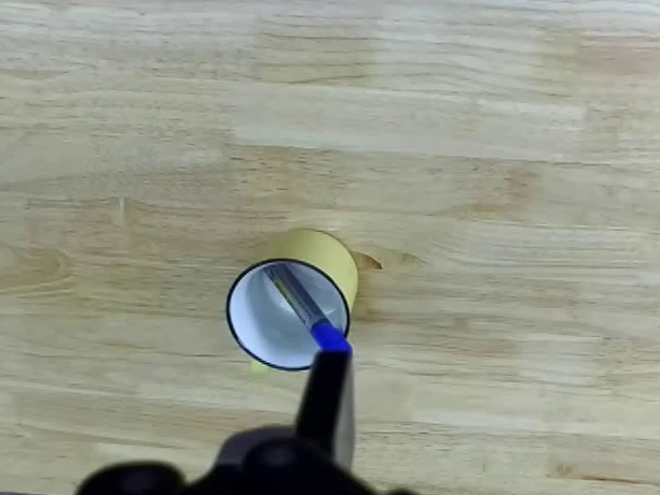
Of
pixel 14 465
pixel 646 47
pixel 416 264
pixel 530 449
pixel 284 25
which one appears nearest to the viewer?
pixel 646 47

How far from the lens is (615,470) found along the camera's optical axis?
2.331 ft

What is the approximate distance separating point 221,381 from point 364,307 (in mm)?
160

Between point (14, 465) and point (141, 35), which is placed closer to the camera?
point (141, 35)

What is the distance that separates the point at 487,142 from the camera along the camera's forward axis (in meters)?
0.624

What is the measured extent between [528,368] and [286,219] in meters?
0.252

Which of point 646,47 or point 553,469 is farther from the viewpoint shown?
point 553,469

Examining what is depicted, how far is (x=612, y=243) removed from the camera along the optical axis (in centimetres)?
63.4

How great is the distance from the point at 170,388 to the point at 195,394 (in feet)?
0.081

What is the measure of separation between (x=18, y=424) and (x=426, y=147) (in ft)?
1.615

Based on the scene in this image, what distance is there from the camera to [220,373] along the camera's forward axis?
746 millimetres

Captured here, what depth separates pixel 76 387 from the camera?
78.1cm

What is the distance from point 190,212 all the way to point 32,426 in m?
0.294

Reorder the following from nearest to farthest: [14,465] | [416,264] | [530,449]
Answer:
[416,264] < [530,449] < [14,465]

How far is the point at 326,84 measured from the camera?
63.2 cm

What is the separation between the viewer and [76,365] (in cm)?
77.1

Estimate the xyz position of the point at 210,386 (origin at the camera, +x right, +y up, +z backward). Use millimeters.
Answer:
(-111, -131, -754)

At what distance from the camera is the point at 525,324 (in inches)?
26.53

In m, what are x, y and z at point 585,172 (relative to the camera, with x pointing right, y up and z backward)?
(0.205, 0.061, -0.617)

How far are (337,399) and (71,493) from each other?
2.562 ft

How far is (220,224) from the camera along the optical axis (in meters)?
0.692

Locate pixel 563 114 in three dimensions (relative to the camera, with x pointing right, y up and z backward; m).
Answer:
(0.183, 0.104, -0.604)

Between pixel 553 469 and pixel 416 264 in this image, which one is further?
pixel 553 469
